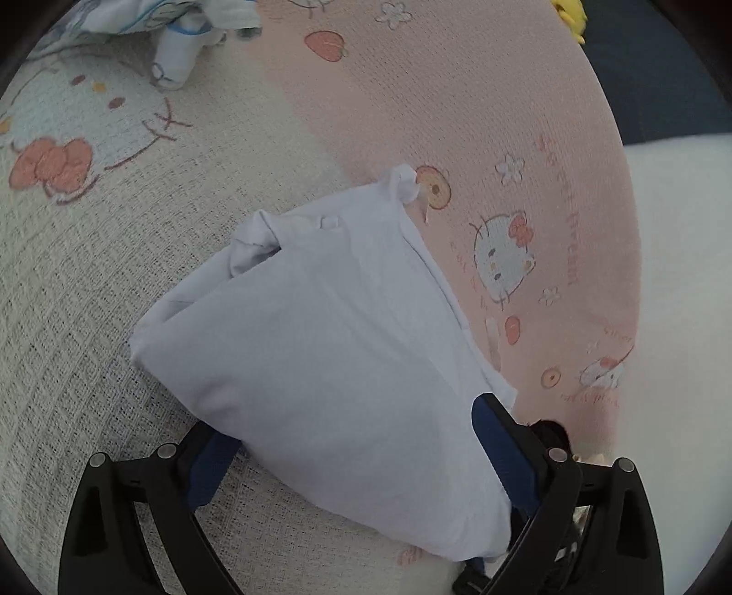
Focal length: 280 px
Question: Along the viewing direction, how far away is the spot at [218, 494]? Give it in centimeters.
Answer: ~8.1cm

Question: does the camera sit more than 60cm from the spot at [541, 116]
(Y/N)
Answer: N

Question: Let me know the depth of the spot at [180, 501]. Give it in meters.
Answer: ~0.045m

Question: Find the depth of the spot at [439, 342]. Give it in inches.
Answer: ~9.3in

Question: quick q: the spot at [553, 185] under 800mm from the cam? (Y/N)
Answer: Y

